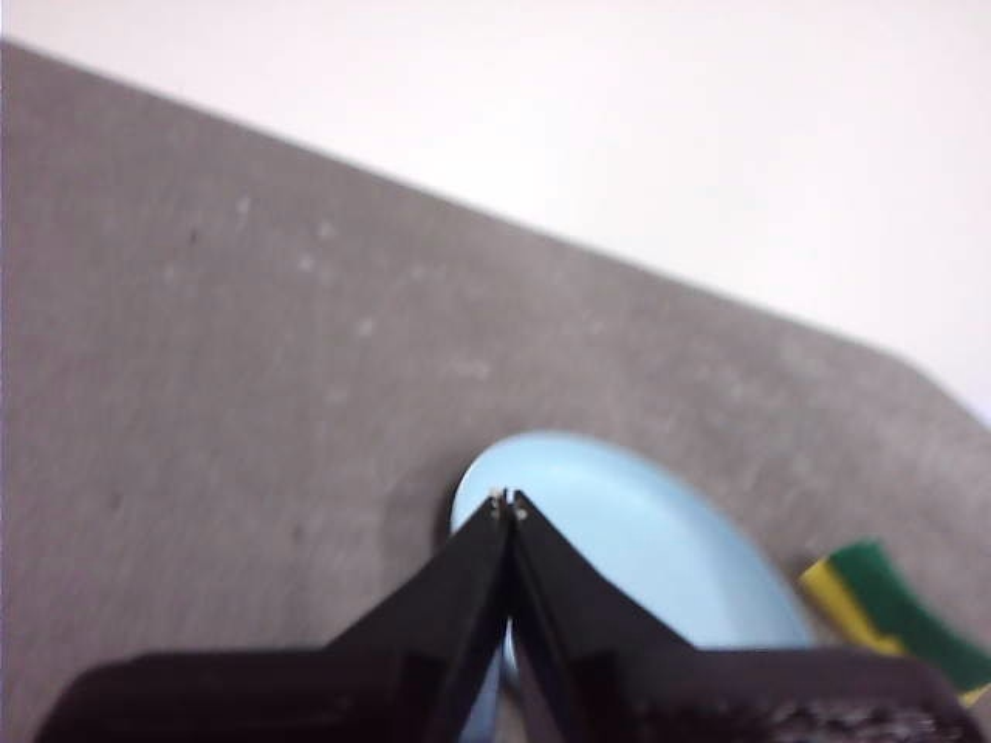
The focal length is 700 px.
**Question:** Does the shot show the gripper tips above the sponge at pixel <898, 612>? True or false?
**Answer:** true

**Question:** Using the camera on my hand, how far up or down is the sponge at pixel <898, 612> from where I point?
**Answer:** down: 20.8 centimeters

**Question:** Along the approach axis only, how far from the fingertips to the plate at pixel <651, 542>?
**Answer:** 23.9 centimeters

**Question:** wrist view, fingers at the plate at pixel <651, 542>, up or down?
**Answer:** down

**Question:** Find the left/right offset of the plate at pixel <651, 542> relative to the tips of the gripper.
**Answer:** right: 8.5 centimeters

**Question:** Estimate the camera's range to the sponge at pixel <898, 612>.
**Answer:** 41.8 centimeters

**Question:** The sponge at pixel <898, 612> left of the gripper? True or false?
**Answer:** false

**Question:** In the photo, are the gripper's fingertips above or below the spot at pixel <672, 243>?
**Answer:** below

